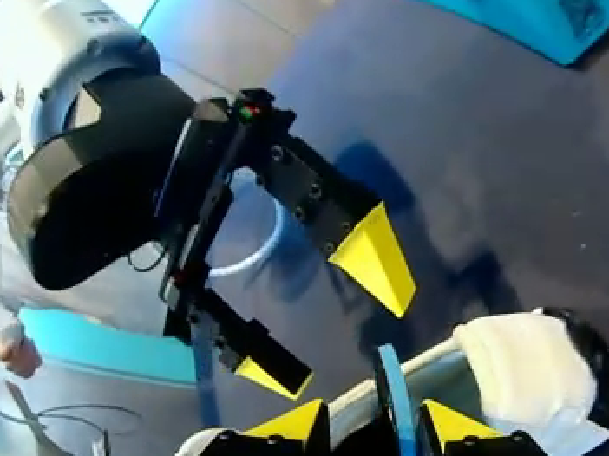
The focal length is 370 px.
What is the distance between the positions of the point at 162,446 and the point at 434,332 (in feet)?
8.017

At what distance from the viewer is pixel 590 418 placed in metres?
0.116

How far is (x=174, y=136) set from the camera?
0.154 meters

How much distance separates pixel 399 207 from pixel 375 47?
0.268 metres

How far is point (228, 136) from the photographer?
0.132 meters

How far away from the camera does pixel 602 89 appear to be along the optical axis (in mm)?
186

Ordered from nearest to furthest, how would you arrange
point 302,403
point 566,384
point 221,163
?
point 566,384, point 221,163, point 302,403

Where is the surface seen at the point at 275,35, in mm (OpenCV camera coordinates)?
(-191, -993, 1708)

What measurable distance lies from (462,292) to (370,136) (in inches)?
8.45

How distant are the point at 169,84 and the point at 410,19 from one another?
0.366m

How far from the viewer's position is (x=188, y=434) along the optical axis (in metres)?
2.154

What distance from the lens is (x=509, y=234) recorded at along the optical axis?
22.0 centimetres

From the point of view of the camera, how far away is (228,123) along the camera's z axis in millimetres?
128

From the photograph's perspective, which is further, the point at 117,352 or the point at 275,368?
the point at 117,352

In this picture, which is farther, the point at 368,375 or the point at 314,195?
the point at 368,375

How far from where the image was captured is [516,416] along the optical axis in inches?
3.41

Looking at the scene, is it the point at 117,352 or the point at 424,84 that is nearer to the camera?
the point at 424,84

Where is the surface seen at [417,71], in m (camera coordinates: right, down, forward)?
(0.115, -0.174, 0.362)

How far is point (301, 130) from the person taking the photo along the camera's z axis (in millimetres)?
532

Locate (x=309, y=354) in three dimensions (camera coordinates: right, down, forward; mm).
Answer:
(3, 125, 348)

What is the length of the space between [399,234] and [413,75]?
0.189 meters

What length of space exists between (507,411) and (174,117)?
0.180m

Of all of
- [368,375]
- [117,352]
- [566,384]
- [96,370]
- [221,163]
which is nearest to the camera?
[566,384]
